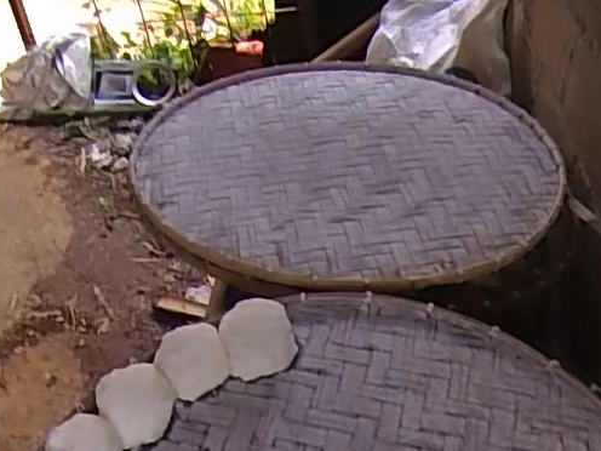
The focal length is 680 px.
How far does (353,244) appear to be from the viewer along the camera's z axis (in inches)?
37.33

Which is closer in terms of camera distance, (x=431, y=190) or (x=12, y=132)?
(x=431, y=190)

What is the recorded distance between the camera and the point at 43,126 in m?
2.038

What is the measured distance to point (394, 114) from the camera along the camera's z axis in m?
1.233

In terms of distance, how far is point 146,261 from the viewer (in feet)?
5.781

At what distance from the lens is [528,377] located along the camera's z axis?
2.571ft

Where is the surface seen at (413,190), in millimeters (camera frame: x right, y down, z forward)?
(173, -53, 1047)

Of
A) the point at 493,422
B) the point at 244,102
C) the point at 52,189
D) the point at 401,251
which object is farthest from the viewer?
the point at 52,189

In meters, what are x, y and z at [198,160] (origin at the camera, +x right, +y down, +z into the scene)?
(-0.164, -0.104, 1.095)

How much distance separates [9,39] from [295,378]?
1723 mm

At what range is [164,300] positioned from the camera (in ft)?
5.463

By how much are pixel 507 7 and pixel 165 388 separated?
1211 millimetres

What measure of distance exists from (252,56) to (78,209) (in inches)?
25.12

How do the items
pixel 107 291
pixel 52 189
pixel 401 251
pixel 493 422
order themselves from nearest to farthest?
pixel 493 422, pixel 401 251, pixel 107 291, pixel 52 189

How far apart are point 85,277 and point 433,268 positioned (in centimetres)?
108.6

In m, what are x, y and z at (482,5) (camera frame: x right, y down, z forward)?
(0.408, -0.492, 1.534)

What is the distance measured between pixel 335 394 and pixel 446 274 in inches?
9.43

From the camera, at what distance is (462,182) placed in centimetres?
105.9

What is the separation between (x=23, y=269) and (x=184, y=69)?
76.1 centimetres

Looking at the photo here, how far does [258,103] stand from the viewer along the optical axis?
1.221 meters

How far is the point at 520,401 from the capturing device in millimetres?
763

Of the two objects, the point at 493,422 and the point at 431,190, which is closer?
the point at 493,422

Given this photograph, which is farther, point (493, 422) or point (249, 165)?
point (249, 165)
